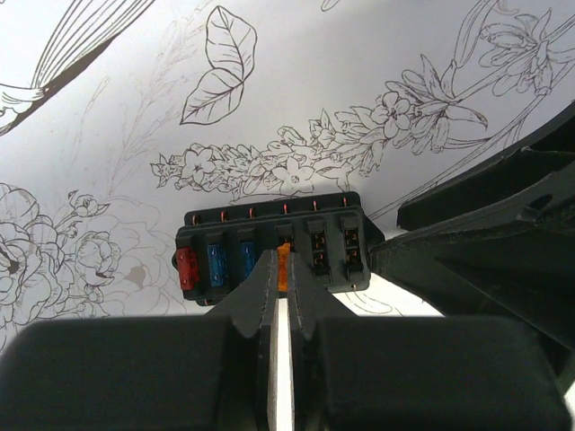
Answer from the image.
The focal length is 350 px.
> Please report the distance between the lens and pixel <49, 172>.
It's 20.3 cm away.
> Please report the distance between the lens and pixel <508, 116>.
It's 18.0 cm away.
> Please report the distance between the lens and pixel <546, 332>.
It's 10.7 cm away.
